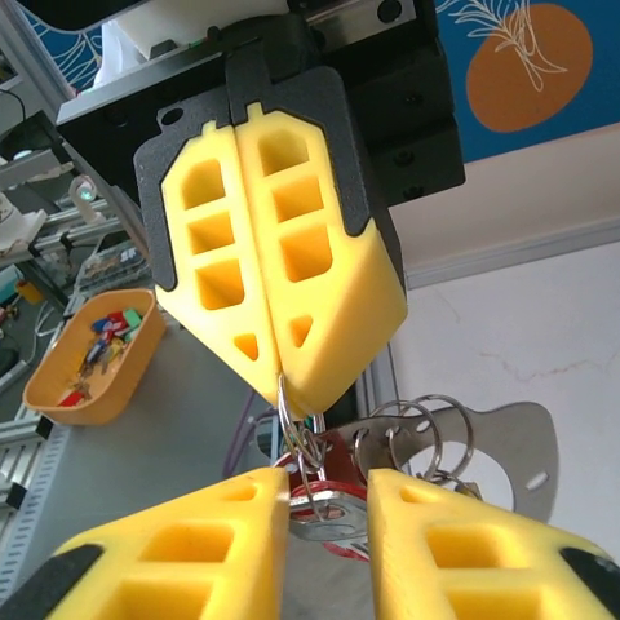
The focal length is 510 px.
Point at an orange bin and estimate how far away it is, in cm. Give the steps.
Position in the image: (113, 386)
Endpoints: (58, 421), (146, 290)
Span in the image = sqrt((146 - 58)^2 + (421 - 290)^2) = 158 px
Real span: about 25.1 cm
Depth = focal length * real span / span in the image = 510 * 25.1 / 158 = 81.0 cm
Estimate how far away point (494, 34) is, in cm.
62.5
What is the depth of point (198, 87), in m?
0.123
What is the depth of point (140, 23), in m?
0.128
